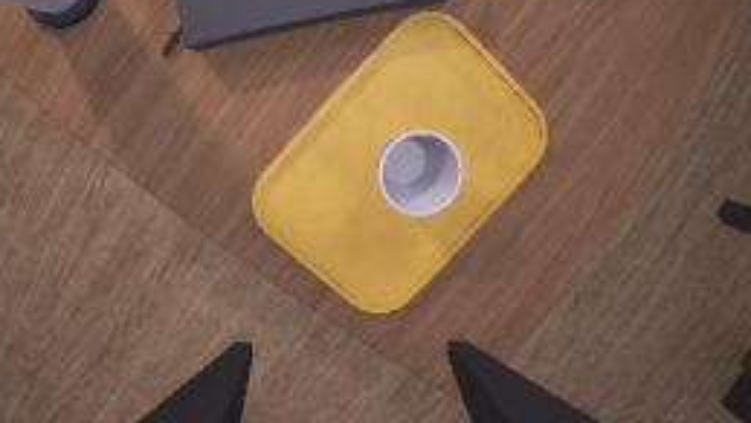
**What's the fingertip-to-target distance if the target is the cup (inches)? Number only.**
13.5

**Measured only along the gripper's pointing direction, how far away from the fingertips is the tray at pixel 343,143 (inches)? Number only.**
13.1

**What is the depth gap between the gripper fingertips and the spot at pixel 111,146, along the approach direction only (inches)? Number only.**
12.9

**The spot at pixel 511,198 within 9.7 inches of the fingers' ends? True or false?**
False

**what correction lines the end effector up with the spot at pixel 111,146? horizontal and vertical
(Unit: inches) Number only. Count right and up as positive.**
(-8.6, 1.6)

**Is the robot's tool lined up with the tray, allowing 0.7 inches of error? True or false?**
False

